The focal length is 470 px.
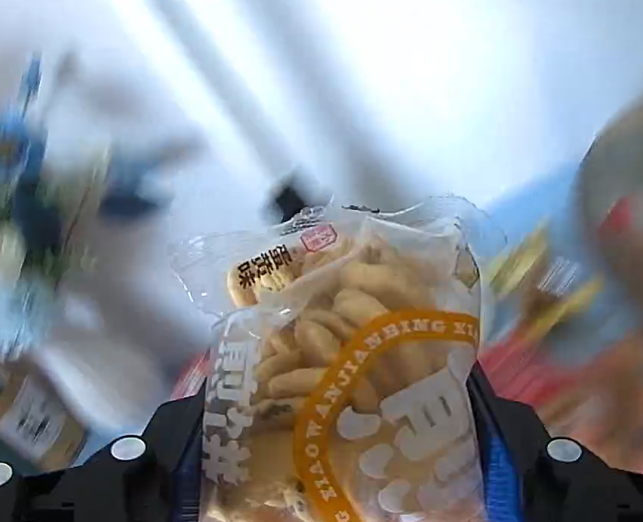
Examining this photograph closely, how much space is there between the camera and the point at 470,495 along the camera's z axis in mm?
82

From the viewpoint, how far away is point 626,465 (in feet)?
0.63

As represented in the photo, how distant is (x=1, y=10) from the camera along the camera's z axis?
0.28m

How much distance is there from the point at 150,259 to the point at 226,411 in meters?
0.36

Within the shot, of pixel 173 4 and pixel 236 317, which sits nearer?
pixel 236 317

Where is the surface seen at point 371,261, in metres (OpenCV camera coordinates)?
(0.011, 0.000, 0.101)

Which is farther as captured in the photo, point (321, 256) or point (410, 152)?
point (410, 152)

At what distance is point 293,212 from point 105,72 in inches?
7.56

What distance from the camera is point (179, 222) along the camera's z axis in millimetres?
402

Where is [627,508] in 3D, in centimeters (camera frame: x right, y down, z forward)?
(5.2, 4.4, 6.0)

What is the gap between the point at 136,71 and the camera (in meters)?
0.32

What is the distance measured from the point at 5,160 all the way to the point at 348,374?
0.31 m

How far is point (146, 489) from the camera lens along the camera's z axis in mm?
72

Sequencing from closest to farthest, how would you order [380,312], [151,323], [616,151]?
[380,312] → [616,151] → [151,323]

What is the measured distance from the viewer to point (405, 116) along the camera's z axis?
1.193ft

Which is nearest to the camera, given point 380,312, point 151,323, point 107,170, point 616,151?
point 380,312

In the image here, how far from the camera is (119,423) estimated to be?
0.41 meters

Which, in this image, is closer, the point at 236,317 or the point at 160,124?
the point at 236,317

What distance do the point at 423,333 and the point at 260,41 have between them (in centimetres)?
29.9

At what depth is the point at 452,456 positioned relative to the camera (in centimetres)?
8.4

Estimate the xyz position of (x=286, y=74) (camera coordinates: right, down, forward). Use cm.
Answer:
(-2.8, -14.3, 33.8)

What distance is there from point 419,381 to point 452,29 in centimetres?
32.2

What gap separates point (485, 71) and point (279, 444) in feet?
1.15
